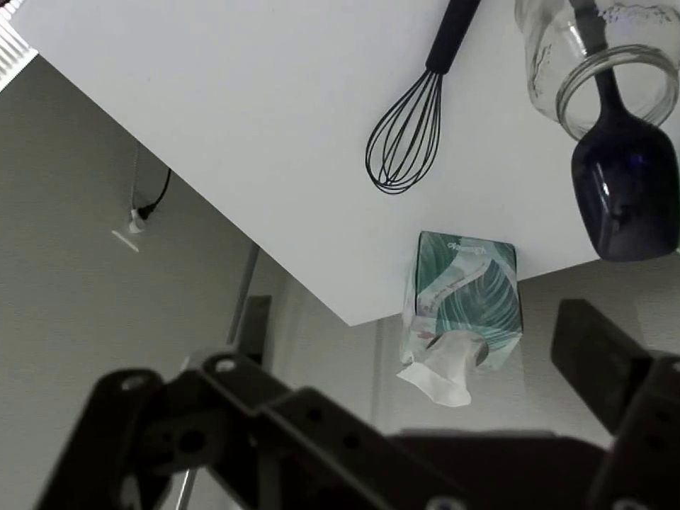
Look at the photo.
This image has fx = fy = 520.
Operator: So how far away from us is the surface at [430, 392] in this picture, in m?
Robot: 0.558 m, roughly.
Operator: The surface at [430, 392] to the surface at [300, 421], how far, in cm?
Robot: That's roughly 49.5 cm.
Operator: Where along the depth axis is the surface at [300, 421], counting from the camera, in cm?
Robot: About 8.9 cm from the camera.
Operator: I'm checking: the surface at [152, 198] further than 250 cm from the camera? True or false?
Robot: false
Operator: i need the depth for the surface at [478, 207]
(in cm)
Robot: It's roughly 62.0 cm from the lens.
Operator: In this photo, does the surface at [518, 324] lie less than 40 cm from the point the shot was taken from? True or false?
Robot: false
